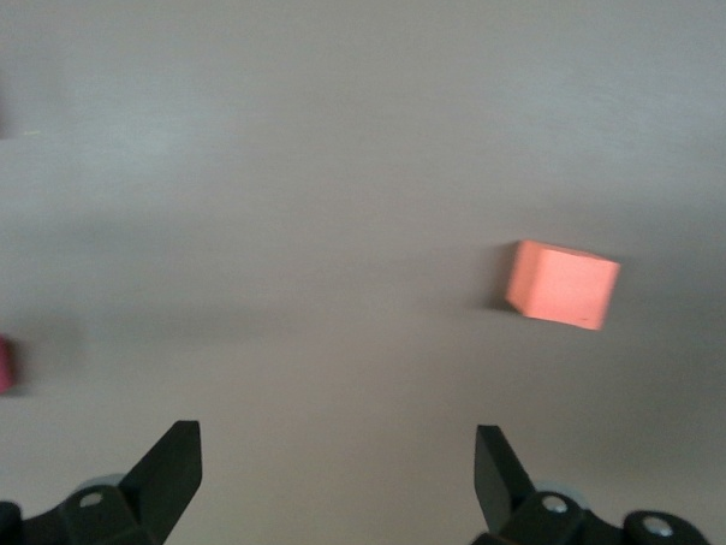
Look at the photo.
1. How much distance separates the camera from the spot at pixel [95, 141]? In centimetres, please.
~42.7 cm
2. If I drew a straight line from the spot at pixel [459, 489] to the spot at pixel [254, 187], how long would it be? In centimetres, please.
~37.4 cm
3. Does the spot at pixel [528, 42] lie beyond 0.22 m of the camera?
Yes
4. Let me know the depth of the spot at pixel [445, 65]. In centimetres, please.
~40.2 cm
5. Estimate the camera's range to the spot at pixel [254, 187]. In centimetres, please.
~43.1 cm
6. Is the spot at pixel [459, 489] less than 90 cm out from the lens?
Yes
